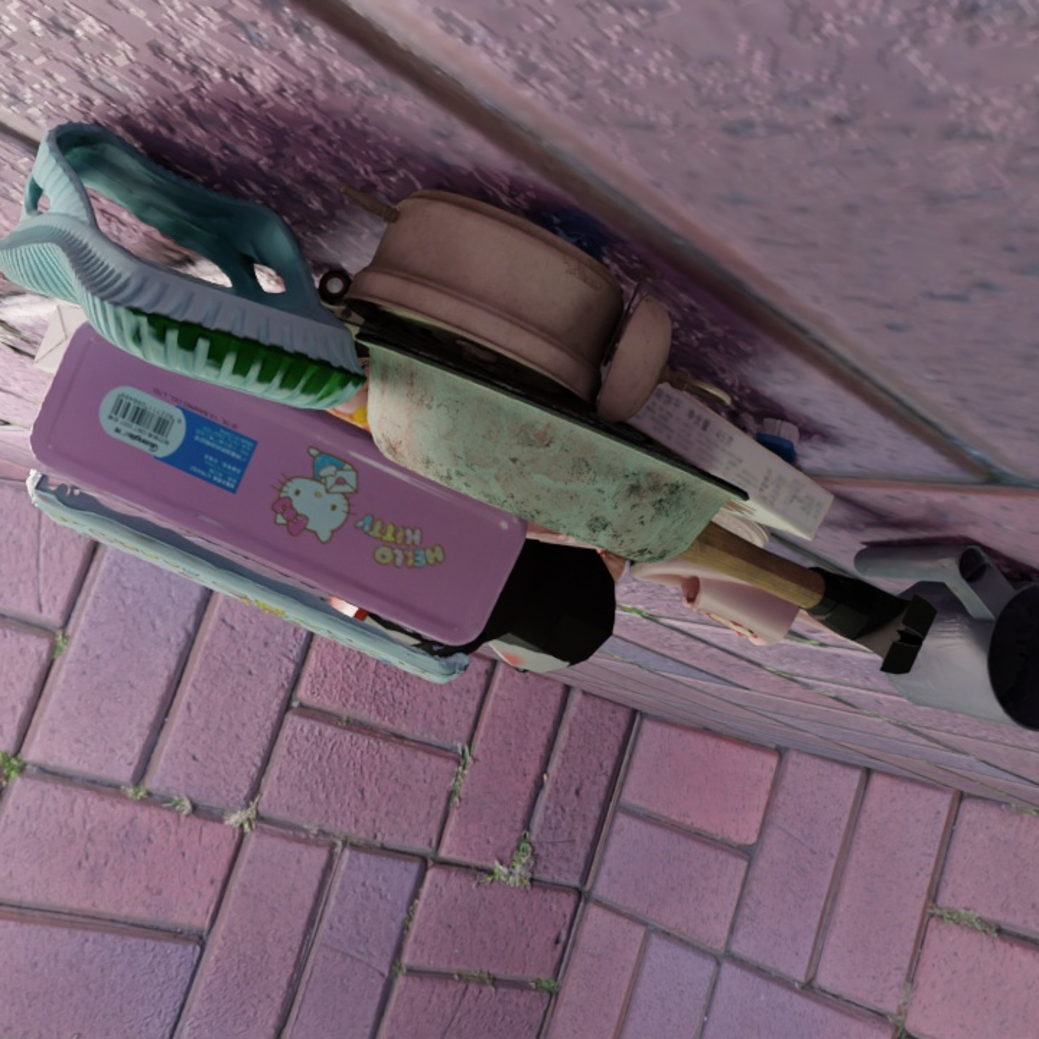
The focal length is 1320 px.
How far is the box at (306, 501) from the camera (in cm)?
60.4
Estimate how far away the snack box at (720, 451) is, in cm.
57.8
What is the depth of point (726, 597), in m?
0.925
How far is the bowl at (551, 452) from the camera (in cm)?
49.8
